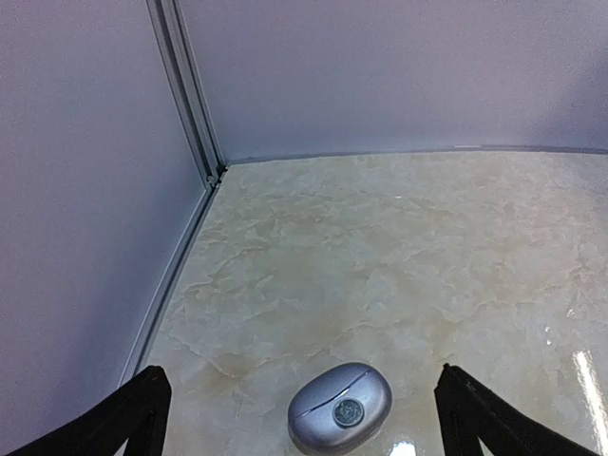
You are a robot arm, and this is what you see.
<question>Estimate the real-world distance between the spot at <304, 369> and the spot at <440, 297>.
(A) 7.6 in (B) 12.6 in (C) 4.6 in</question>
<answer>C</answer>
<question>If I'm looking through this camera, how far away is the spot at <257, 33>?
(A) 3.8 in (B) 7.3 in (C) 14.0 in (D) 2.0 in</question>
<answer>C</answer>
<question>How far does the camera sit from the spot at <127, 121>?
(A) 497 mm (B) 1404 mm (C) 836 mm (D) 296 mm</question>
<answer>D</answer>
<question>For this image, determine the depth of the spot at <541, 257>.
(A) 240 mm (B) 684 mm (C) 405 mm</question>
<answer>A</answer>
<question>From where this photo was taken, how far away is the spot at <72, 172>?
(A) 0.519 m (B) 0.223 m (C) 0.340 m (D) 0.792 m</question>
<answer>B</answer>
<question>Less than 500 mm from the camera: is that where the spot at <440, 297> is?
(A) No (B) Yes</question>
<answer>B</answer>
